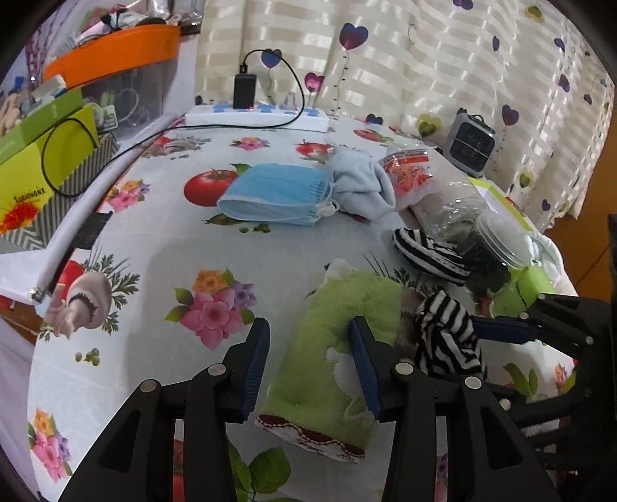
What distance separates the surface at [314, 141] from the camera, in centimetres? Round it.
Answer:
34 centimetres
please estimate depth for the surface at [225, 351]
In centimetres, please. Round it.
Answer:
12 centimetres
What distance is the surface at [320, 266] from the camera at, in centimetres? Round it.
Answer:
18 centimetres
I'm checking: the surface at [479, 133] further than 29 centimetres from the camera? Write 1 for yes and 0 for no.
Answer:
1
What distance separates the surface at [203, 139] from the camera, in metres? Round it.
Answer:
0.30 metres
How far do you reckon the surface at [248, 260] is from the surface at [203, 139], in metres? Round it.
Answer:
0.25 metres
